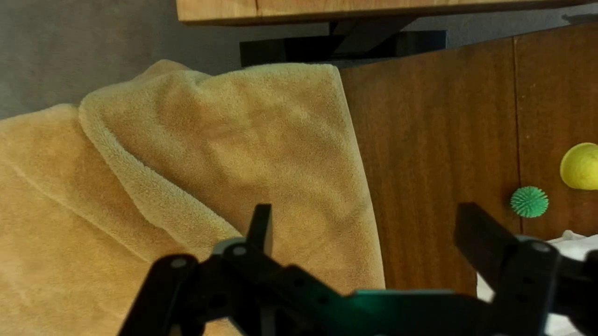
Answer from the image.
distance from camera to point (131, 93): 0.398 m
est. distance point (506, 95) to point (519, 52): 0.051 m
point (519, 52) range from camera: 0.404 m
extra camera distance point (231, 43) compared to point (352, 76): 0.708 m
nearest pick (point (45, 60), point (506, 95)): Point (506, 95)
point-to-point distance point (436, 180)–point (45, 60): 1.291 m
